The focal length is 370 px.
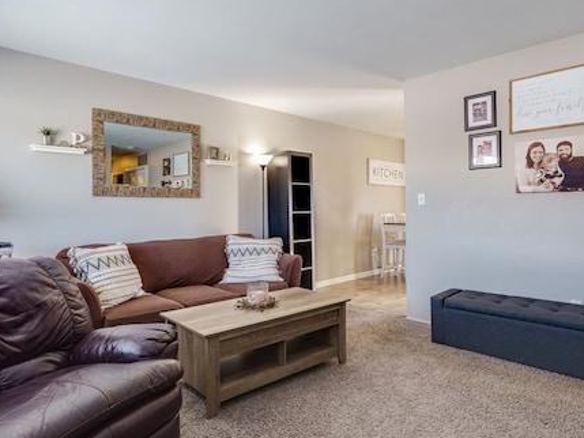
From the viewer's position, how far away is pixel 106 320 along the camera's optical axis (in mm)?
2559

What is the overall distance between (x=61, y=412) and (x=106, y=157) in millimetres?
2697

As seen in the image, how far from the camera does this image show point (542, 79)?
3022mm

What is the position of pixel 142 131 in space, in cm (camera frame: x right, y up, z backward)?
(-150, 88, -367)

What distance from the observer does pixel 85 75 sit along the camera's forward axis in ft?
10.8

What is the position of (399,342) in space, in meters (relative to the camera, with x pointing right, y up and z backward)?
(0.92, -1.05, -3.24)

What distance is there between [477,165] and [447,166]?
28cm

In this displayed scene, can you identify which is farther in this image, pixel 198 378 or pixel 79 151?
pixel 79 151

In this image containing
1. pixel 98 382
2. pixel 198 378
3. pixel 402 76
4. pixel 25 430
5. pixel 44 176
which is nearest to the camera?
pixel 25 430

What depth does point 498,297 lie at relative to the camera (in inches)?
126

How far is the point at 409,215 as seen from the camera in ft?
12.9

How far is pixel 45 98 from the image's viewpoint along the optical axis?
10.1ft

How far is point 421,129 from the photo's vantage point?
3.78 m

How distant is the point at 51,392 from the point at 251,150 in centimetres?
359

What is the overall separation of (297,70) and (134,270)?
230 centimetres

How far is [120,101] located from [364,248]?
4204mm

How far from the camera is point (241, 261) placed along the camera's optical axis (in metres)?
3.78

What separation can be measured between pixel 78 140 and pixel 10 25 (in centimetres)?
98

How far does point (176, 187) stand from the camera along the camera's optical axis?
392cm

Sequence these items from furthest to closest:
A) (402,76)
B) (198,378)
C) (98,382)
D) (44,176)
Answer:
1. (402,76)
2. (44,176)
3. (198,378)
4. (98,382)

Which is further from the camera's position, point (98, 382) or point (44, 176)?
point (44, 176)

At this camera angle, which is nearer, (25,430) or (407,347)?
(25,430)

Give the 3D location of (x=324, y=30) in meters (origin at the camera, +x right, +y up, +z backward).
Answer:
(0.24, 1.39, -2.69)
